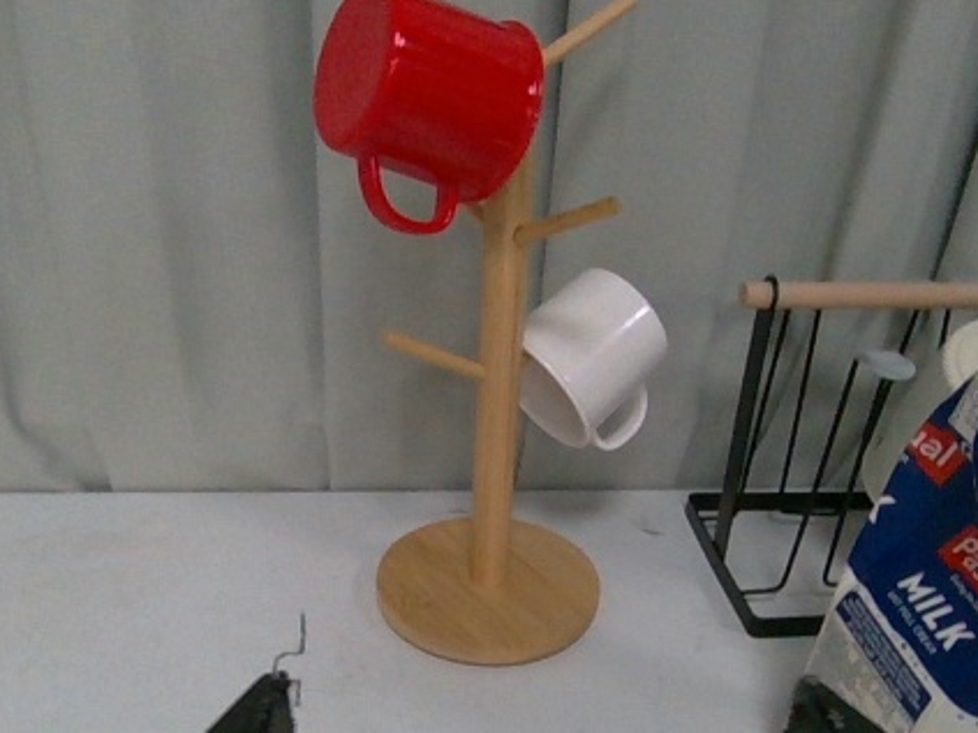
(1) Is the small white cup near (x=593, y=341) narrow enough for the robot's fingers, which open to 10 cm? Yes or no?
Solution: yes
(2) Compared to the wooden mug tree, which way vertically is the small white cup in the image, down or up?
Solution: up
